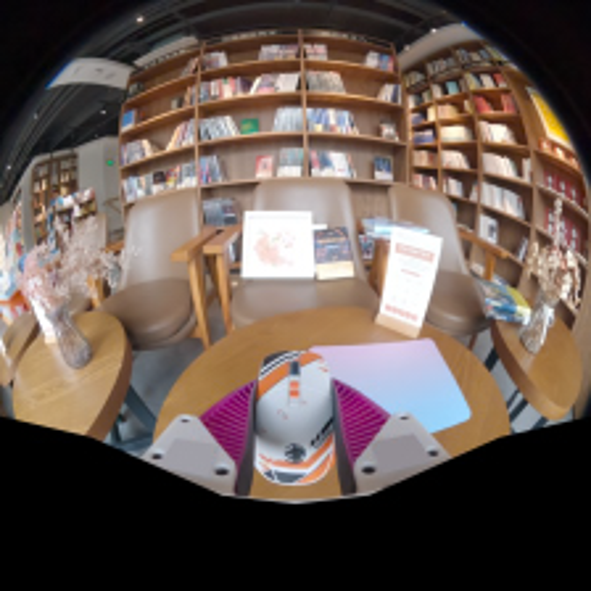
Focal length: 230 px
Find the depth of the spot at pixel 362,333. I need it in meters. 0.452 meters
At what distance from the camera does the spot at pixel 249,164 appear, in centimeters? 178.2 centimeters
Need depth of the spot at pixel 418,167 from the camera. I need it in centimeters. 280.3 centimeters
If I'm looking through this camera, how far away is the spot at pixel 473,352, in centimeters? 102.7 centimeters
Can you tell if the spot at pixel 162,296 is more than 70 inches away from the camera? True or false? False
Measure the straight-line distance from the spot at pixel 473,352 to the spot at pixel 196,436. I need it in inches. 58.1 inches
